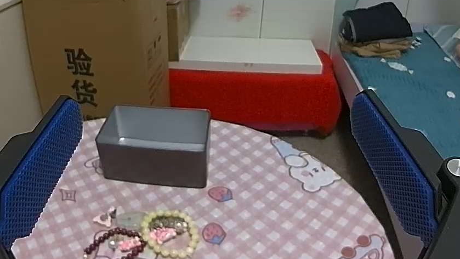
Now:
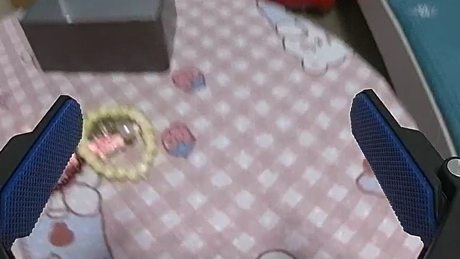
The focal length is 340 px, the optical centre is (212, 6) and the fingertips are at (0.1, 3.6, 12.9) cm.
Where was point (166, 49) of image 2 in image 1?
[206, 172]
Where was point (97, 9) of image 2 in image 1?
[152, 138]
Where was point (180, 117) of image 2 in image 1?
[214, 219]
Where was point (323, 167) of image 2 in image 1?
[313, 254]
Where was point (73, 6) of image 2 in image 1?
[129, 132]
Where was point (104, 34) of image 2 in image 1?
[162, 159]
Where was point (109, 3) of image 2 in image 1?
[160, 134]
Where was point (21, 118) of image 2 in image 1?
[89, 211]
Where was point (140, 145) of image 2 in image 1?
[186, 235]
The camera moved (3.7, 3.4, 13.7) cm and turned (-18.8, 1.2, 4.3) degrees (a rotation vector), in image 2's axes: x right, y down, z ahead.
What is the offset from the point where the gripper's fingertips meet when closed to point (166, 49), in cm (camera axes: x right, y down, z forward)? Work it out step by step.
In image 1: (206, 172)
Lens distortion: large, but it has little effect on this depth
With the camera's turn undone = (206, 172) rotated by (18.8, -1.2, -4.3) degrees = (207, 49)
Shift in x = 207 − 166 = 41 px
Pixels from centre = 207 − 212 = -5 px
Depth = (focal length × move right − pixels from centre × move ahead) / shift = (340 × 3.7 − (-5) × 13.7) / 41 = (1258 − (-68.5)) / 41 = 1326.5 / 41 = 32.4 cm
Right of the camera = (x − centre x) × depth / focal length = (166 − 212) × 32.4 / 340 = -4.4 cm
Down from the camera = (y − centre y) × depth / focal length = (49 − 6) × 32.4 / 340 = 4.1 cm
Offset = (right, down, depth) − fingertips = (-4.4, 4.1, 32.4) − (0.1, 3.6, 12.9) = (-4.5, 0.5, 19.5) cm
Would the fingertips close on that exact spot? no
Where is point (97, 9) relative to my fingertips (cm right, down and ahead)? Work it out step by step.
In image 1: (152, 138)
Lens distortion: large, but it has little effect on this depth
With the camera's turn undone = (152, 138) rotated by (18.8, -1.2, -4.3) degrees = (154, 25)
Shift in x = 154 − 97 = 57 px
Pixels from centre = 154 − 212 = -58 px
Depth = (focal length × move right − pixels from centre × move ahead) / shift = (340 × 3.7 − (-58) × 13.7) / 57 = (1258 − (-794.6)) / 57 = 2052.6 / 57 = 36.0 cm
Right of the camera ≈ -12.7 cm
Down from the camera ≈ 0.4 cm
Offset = (right, down, depth) − fingertips = (-12.7, 0.4, 36.0) − (0.1, 3.6, 12.9) = (-12.8, -3.2, 23.1) cm
Would the fingertips close on that exact spot? no
